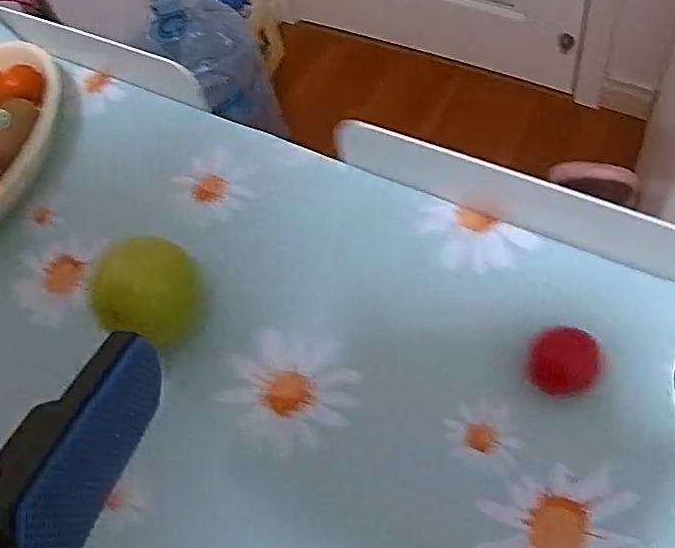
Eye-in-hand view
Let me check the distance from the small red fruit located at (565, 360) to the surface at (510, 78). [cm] Approx. 125 centimeters.
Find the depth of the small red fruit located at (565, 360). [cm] Approx. 24 centimeters.
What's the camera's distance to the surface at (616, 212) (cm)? Approx. 26 centimeters.
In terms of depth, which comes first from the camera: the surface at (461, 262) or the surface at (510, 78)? The surface at (461, 262).
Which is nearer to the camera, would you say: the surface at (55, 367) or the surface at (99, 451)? The surface at (99, 451).
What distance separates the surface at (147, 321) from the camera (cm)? Approx. 27 centimeters.
